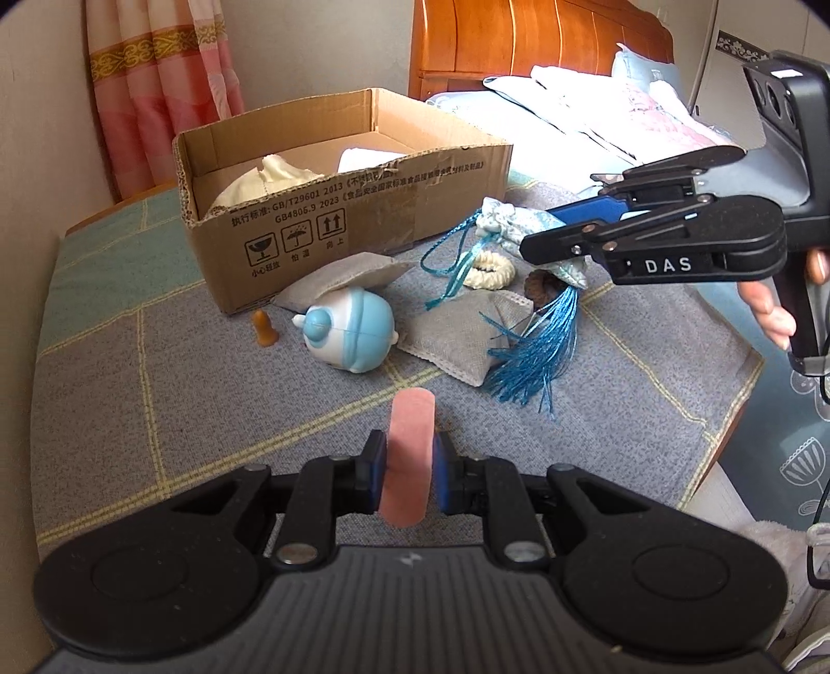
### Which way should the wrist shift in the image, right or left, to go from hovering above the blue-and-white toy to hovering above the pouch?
right

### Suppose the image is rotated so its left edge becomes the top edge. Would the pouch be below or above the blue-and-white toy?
below

